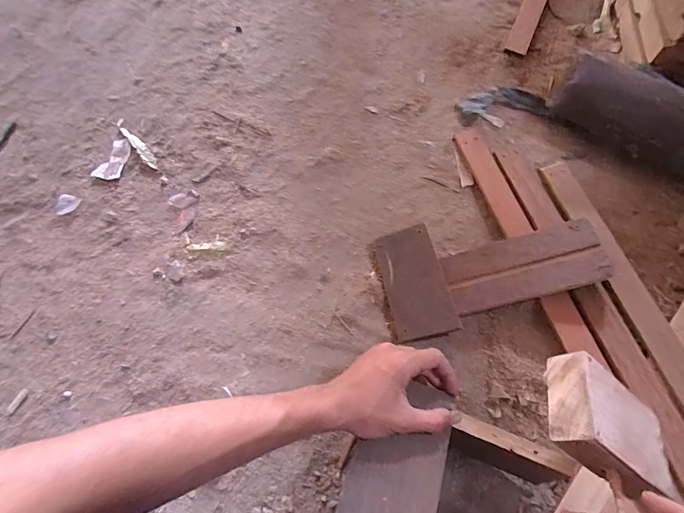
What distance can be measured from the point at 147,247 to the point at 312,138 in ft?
0.997

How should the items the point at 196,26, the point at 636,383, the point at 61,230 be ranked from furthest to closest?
the point at 196,26
the point at 61,230
the point at 636,383

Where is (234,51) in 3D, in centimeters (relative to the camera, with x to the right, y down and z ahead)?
(-18.8, -35.8, 68.3)

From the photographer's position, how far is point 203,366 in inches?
20.64

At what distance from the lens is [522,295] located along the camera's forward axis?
488 millimetres

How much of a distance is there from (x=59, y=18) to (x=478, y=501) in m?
1.041

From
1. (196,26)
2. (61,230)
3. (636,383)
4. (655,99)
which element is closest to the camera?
(636,383)

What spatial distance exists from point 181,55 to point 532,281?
699 mm

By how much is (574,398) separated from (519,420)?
0.182 meters

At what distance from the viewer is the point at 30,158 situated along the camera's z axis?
62.7 cm

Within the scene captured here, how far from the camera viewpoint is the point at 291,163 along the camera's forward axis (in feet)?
2.029

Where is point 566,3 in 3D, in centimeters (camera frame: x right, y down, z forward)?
(39.2, -44.1, 68.3)

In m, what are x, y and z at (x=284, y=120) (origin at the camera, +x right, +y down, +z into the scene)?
(-0.093, -0.217, 0.628)

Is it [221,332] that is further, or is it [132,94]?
[132,94]

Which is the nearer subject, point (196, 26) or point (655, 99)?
point (655, 99)

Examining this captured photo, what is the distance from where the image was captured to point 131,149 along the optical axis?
0.651 meters

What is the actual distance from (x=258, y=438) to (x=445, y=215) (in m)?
0.394

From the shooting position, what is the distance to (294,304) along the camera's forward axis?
0.540m

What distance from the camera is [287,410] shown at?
32.2 centimetres

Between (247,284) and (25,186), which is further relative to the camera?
(25,186)

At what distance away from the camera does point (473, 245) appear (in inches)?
21.68

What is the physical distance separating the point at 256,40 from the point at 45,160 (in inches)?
15.99

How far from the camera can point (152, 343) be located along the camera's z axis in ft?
1.771
